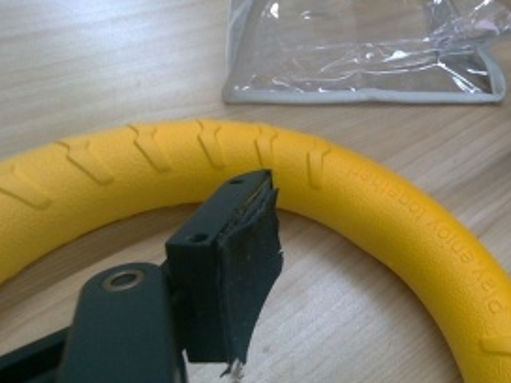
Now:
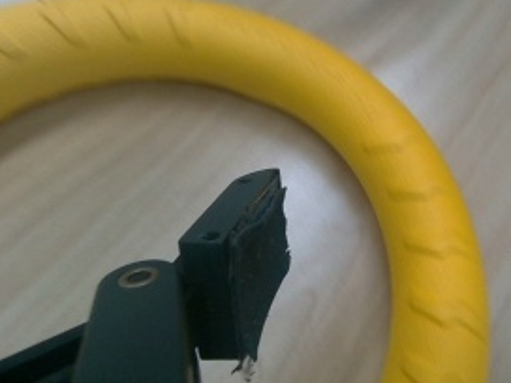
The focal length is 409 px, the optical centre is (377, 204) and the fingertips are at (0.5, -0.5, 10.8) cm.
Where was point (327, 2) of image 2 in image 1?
[444, 162]
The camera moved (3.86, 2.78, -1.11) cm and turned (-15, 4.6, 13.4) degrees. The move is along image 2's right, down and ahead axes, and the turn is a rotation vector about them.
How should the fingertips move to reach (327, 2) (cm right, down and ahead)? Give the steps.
In image 1: (444, 162)
Lens distortion: small
Without the rotation = (444, 162) rotated by (15, -4.6, -13.4) degrees = (389, 38)
Parallax in x = 389 − 327 = 62 px
Pixels from centre = 389 − 377 = 12 px
Depth = (focal length × move right − pixels from centre × move ahead) ÷ parallax = (409 × 3.86 − 12 × (-1.11)) ÷ 62 = (1578.74 − (-13.32)) ÷ 62 = 1592.06 ÷ 62 = 25.7 cm
Right of the camera ≈ -3.1 cm
Down from the camera ≈ -12.9 cm
From the fingertips = (right, down, depth) − fingertips = (-3.1, -12.9, 25.7) − (0.5, -0.5, 10.8) = (-3.6, -12.4, 14.9) cm
Between the fingers? no
